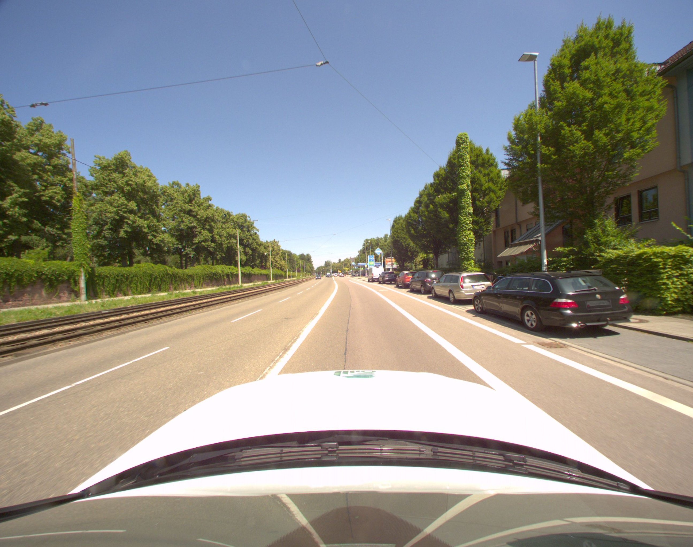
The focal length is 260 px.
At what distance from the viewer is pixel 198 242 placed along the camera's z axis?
136 ft

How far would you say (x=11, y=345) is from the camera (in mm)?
6224

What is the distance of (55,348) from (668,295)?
15.8 metres

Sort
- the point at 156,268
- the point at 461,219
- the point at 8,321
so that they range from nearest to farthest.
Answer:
the point at 8,321 → the point at 461,219 → the point at 156,268

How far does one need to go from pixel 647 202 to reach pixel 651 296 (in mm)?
10890

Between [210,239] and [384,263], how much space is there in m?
45.6

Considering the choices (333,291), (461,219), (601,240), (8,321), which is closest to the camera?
(601,240)

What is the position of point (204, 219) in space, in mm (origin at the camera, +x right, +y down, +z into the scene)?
(-22907, -8142, 40507)

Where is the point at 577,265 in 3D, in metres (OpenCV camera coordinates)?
(9.18, -0.26, 10.50)

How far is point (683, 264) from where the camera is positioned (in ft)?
23.1

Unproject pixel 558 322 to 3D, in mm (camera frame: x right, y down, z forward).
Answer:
(4839, 1161, 6068)

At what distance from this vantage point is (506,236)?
24020 millimetres

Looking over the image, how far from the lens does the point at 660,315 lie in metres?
7.22

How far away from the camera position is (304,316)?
29.9 feet

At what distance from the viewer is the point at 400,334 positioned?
642 cm

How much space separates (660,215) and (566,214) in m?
4.00

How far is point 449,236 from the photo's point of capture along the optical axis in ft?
69.2

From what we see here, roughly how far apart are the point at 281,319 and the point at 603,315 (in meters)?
8.61

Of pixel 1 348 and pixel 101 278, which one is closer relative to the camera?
pixel 1 348

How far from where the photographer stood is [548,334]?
639 centimetres

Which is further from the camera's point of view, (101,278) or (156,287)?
(156,287)

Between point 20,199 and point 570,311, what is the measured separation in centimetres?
3066

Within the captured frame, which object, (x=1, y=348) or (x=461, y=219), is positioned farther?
(x=461, y=219)
